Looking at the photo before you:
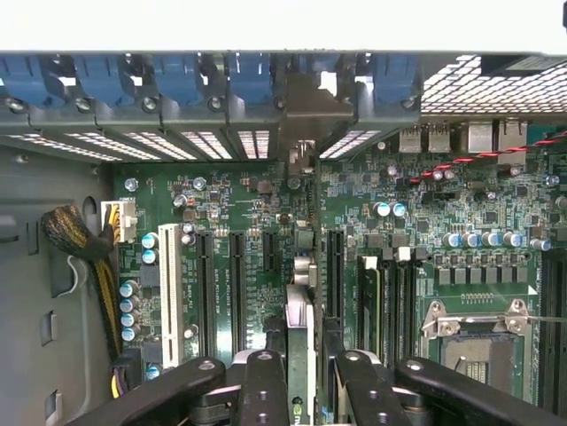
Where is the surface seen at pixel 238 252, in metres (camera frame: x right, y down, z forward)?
(-0.027, 0.022, 0.218)

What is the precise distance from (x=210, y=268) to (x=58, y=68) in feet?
0.46

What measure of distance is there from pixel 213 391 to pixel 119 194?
0.16 meters

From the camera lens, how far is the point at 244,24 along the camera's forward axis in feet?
0.22

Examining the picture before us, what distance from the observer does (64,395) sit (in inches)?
6.71

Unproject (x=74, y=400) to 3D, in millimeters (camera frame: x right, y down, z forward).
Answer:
(-108, 96, 180)

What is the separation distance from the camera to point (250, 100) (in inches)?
4.12

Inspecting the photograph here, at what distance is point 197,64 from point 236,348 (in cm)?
17.6

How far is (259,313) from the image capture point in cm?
22.1

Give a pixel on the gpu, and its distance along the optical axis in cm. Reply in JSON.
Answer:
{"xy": [299, 346], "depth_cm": 13.4}

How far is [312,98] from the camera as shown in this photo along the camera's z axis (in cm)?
11.0

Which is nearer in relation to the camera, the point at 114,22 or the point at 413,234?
the point at 114,22

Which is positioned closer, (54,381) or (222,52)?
(222,52)

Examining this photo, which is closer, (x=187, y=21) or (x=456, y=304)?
(x=187, y=21)

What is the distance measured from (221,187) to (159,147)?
63 millimetres

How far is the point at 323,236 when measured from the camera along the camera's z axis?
0.22m

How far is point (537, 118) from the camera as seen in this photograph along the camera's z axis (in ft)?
0.63

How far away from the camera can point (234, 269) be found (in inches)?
8.60

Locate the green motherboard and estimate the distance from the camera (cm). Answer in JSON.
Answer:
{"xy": [462, 204], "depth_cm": 22.5}
